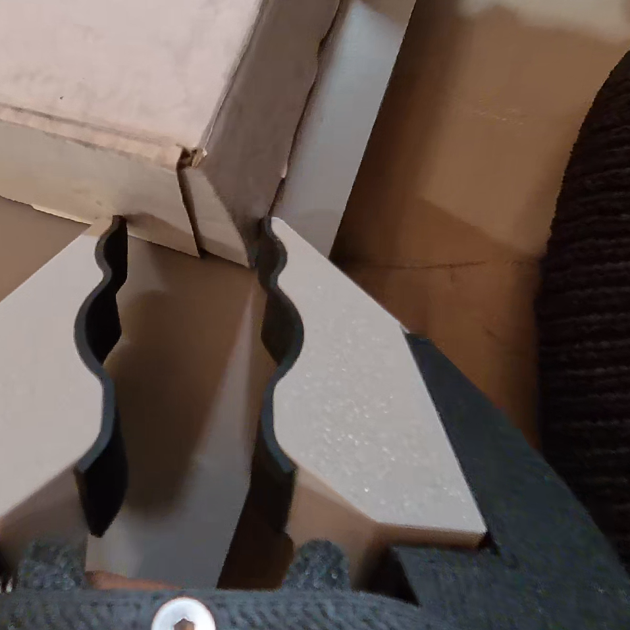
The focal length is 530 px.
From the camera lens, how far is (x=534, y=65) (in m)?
0.267

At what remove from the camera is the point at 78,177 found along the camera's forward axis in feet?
0.393

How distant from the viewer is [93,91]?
0.106m

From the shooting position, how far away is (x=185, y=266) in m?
0.154

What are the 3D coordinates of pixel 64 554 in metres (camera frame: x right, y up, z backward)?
(-0.029, -0.027, -0.057)

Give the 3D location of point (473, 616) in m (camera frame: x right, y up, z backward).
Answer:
(0.015, -0.031, -0.063)

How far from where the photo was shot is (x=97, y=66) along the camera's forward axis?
0.108m

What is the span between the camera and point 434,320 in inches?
8.77

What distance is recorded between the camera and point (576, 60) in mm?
268

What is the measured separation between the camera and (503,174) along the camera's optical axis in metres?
0.243

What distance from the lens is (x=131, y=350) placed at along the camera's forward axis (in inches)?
5.73
